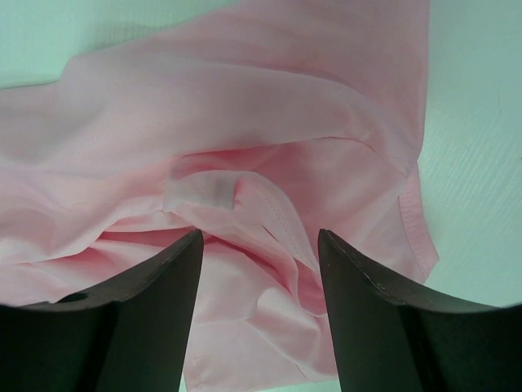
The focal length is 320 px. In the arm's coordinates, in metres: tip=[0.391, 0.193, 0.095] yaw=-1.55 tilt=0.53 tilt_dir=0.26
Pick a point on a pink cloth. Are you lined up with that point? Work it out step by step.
Pink cloth: pixel (259, 124)
Spot straight below the gripper: (270, 202)
Offset right in the image: about -0.007 m
Offset up in the image: about 0.046 m
Image right, in the arm's axes = (cos(yaw), sin(yaw)) = (cos(-1.55), sin(-1.55)) = (0.021, -1.000)
Image up, in the arm's axes = (-sin(yaw), cos(yaw)) = (1.000, 0.021)
Move = offset right * image right + offset up * image up = -0.007 * (0.021, -1.000) + 0.046 * (1.000, 0.021) = (0.046, 0.008) m
New position = tip + move = (0.391, 0.193) + (0.046, 0.008) = (0.437, 0.201) m
Distance to move = sqrt(0.046^2 + 0.008^2) = 0.047 m
Lined up (within 0.02 m)? 0.047 >= 0.02, so no
